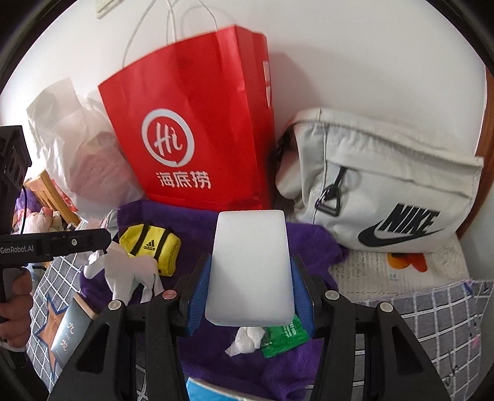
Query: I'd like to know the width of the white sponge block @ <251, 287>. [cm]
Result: 4.8
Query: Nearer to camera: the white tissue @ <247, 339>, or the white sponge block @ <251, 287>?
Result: white sponge block
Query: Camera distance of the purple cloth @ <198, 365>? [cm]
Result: 14.7
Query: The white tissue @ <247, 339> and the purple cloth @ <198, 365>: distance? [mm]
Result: 67
